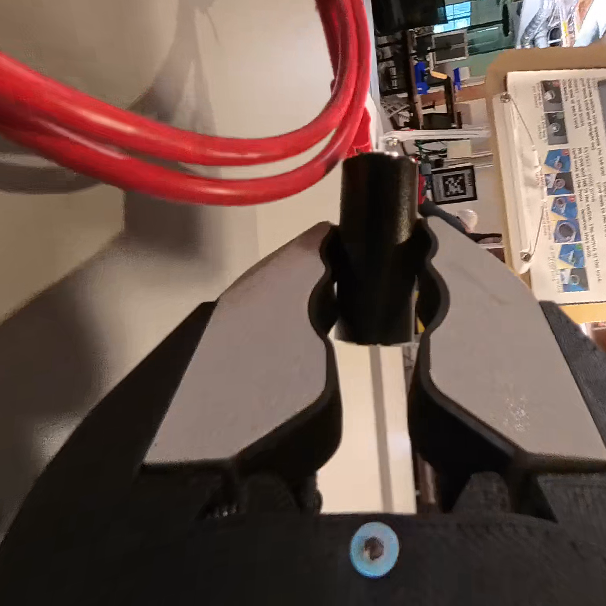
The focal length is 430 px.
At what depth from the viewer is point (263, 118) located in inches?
8.40

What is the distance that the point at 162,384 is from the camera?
0.273 feet

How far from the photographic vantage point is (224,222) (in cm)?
17.7

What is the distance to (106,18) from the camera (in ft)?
0.410

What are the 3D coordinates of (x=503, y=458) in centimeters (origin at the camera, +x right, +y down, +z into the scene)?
(3.0, 2.3, 6.2)

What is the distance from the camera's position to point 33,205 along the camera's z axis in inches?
4.16

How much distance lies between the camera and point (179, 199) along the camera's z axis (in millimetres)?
91

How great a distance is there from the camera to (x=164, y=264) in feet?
0.472

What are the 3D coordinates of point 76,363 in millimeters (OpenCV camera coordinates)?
(-51, 12, 115)

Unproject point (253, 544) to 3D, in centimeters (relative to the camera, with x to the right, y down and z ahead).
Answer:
(-0.5, 2.8, 5.6)

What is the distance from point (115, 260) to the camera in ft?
0.414

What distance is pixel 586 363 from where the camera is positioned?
7.2 cm
